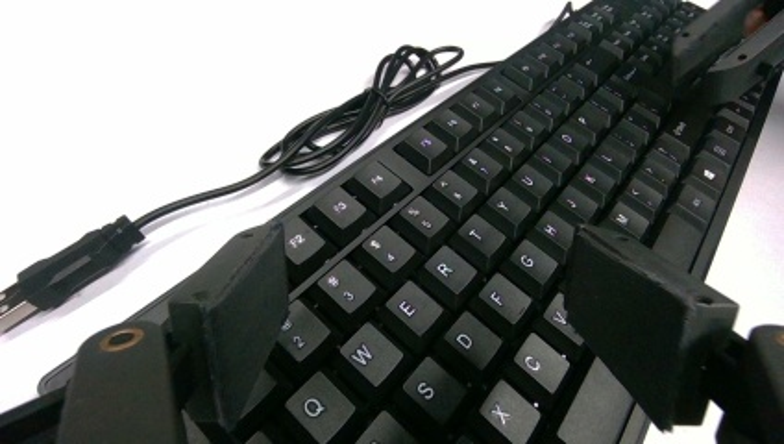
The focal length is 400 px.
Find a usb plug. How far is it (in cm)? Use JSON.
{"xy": [58, 274], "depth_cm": 12.3}
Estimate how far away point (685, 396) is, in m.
0.065
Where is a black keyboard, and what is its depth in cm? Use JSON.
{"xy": [431, 352], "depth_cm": 11.8}
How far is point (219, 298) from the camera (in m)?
0.064
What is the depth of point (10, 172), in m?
0.152
